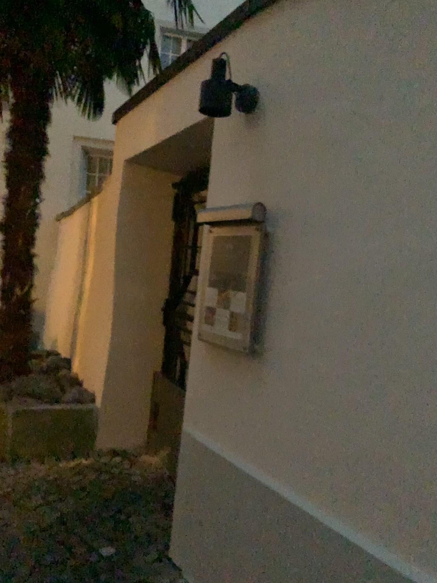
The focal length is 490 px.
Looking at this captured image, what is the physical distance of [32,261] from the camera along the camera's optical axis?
14.7 ft

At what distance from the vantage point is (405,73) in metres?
1.47

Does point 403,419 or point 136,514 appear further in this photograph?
point 136,514

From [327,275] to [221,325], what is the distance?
1.88 ft

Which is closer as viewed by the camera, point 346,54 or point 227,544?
point 346,54

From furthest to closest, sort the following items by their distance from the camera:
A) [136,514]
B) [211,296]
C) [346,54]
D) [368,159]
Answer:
[136,514]
[211,296]
[346,54]
[368,159]

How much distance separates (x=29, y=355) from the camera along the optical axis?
4.49m

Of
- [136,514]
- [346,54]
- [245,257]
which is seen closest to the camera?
[346,54]

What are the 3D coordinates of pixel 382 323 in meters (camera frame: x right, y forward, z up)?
(0.48, 1.43, -0.11)

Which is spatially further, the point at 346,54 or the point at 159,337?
the point at 159,337

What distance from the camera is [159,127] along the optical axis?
9.63 ft

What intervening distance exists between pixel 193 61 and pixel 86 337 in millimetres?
2540

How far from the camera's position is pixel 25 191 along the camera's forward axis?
4.36 meters

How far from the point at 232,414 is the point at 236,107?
126cm

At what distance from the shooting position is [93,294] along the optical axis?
14.0 feet

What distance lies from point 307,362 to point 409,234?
545 mm

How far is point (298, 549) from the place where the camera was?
5.22 feet

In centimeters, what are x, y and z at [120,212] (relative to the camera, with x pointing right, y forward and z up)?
(-70, 350, 53)

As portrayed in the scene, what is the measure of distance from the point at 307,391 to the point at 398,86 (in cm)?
101

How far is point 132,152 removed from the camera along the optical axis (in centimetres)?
333

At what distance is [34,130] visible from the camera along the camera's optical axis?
4.34 metres

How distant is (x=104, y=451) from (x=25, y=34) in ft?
10.6

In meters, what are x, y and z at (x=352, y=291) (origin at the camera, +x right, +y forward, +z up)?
(0.43, 1.53, -0.02)
